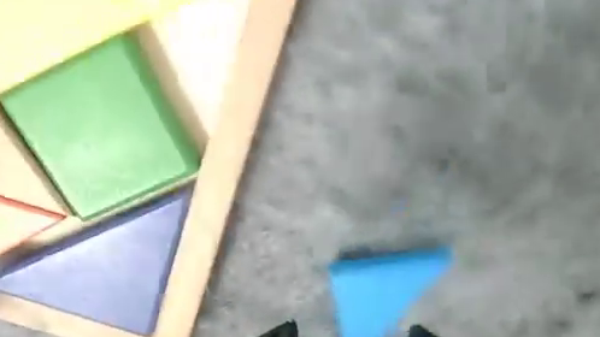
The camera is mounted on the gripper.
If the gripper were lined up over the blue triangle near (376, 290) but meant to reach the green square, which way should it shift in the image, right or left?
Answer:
left
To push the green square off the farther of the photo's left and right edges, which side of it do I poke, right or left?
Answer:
left
